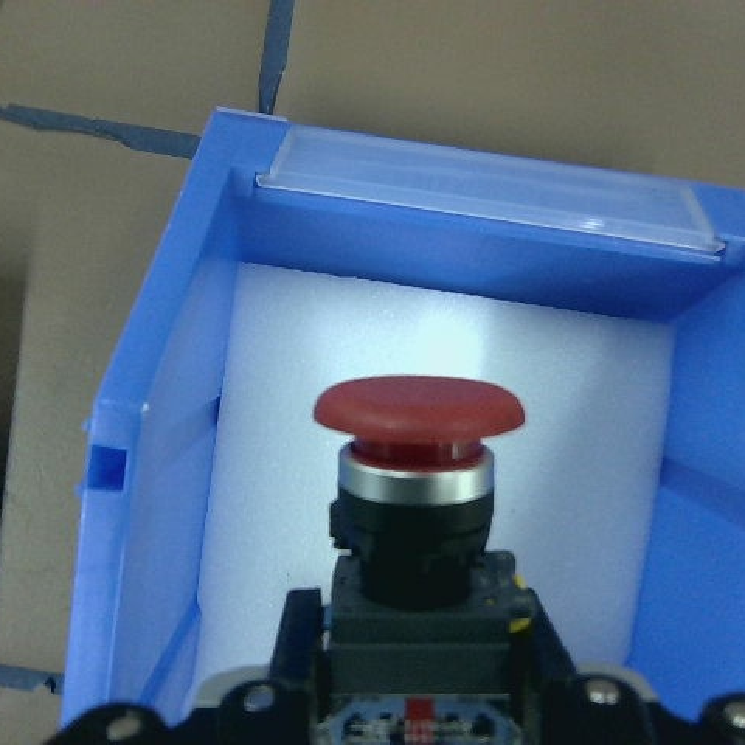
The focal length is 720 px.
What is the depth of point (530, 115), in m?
0.304
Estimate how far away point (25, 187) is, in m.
0.302
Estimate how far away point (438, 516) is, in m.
0.133
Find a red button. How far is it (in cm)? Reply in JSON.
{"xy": [407, 419], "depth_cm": 13.4}
